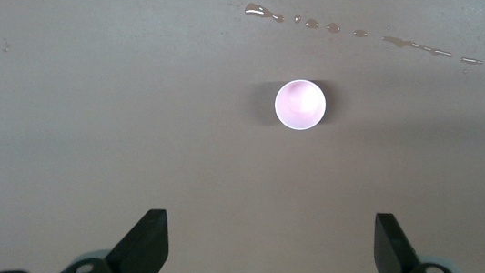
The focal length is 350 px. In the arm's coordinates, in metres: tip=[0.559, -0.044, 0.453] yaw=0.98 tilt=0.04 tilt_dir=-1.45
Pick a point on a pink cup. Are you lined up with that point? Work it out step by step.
Pink cup: at (300, 102)
Going straight down, the gripper lands at: (295, 106)
Error right in the picture ≈ 0.008 m
Error up in the picture ≈ 0.006 m
Picture right, in the arm's axes = (cos(yaw), sin(yaw)) = (cos(0.98), sin(0.98)) = (0.557, 0.830)
Picture up, in the arm's axes = (-sin(yaw), cos(yaw)) = (-0.830, 0.557)
Move = error right × picture right + error up × picture up = 0.008 × (0.557, 0.830) + 0.006 × (-0.830, 0.557) = (-0.001, 0.010) m
New position = tip + move = (0.559, -0.044) + (-0.001, 0.010) = (0.558, -0.034) m
Length of the move = √((-0.001)² + 0.010²) = 0.010 m
Lined up (within 0.02 m)? 0.010 < 0.02, so yes
